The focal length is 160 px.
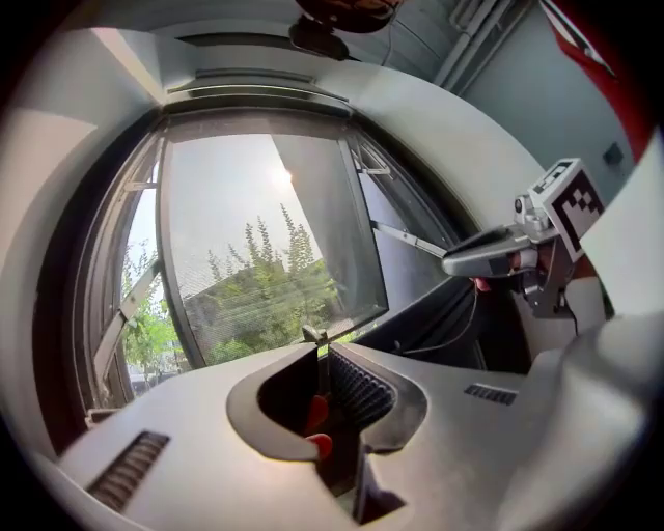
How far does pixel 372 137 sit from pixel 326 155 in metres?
0.199

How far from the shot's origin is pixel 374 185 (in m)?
0.545

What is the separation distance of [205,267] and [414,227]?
627 millimetres

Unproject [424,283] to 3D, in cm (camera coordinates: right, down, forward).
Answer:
(35.4, 6.8, 53.3)

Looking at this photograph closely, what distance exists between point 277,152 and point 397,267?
2.091ft

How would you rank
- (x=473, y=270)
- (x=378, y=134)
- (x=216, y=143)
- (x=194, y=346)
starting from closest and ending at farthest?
(x=473, y=270) < (x=194, y=346) < (x=216, y=143) < (x=378, y=134)

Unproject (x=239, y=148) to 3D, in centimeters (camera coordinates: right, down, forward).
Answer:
(-30.8, -39.6, 41.4)

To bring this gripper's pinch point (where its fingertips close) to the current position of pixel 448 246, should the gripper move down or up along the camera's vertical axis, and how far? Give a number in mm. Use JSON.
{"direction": "up", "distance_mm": 102}

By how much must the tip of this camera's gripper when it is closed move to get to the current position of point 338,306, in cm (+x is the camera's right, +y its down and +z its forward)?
(2.4, 9.8, 45.6)

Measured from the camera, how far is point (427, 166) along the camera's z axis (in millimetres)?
378

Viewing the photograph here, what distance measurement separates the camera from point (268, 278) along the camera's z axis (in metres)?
0.451

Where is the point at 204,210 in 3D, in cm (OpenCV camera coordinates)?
(-36.2, -16.1, 36.9)

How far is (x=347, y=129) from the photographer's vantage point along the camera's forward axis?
0.529 metres

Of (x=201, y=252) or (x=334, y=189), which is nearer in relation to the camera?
(x=201, y=252)

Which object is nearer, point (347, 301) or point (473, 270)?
point (473, 270)

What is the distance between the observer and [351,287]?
594 mm

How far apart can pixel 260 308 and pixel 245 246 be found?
0.189 metres

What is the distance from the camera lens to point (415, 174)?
1.290 ft

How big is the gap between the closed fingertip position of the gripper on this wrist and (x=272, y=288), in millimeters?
390

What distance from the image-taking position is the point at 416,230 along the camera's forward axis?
44.8 cm

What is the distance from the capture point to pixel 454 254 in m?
0.161

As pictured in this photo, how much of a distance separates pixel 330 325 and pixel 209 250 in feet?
1.486

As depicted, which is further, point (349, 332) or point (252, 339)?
point (349, 332)

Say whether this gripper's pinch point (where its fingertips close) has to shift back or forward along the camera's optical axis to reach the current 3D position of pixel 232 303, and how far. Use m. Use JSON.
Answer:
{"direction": "forward", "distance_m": 0.288}

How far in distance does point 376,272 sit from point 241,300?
0.476m

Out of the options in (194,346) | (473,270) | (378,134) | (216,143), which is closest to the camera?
(473,270)

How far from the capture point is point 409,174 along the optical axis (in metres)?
0.385
